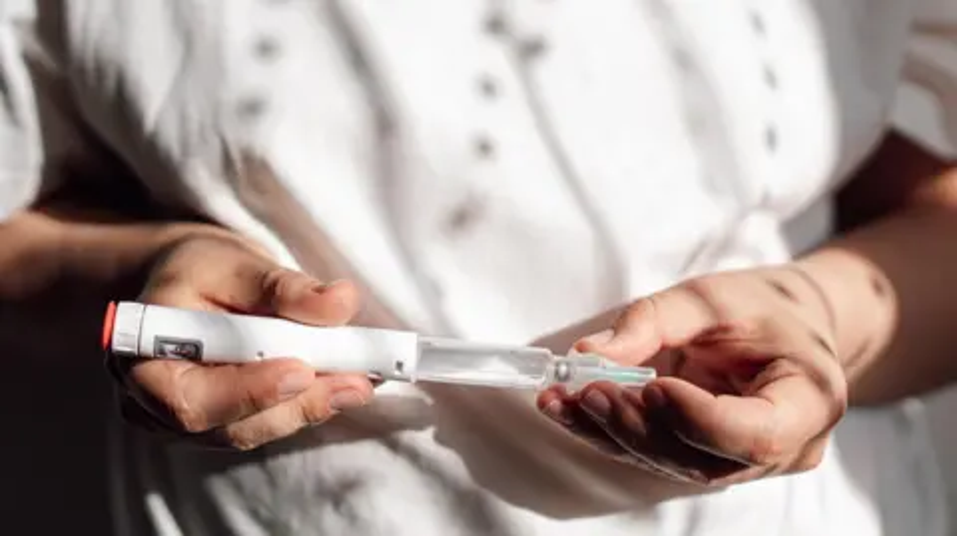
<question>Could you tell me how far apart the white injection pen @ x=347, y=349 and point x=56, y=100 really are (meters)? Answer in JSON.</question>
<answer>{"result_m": 0.153}</answer>
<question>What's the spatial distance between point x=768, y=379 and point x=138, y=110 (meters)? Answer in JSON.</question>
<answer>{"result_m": 0.229}</answer>
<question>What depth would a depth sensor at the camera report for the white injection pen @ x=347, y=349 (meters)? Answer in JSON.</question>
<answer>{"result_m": 0.732}</answer>
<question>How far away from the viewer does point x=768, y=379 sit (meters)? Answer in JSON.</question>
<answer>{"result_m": 0.773}</answer>
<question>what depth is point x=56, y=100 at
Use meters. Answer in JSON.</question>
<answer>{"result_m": 0.804}</answer>
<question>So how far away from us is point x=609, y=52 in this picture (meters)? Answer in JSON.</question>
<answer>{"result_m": 0.781}</answer>
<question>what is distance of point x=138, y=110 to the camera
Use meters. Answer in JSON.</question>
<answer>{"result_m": 0.774}</answer>
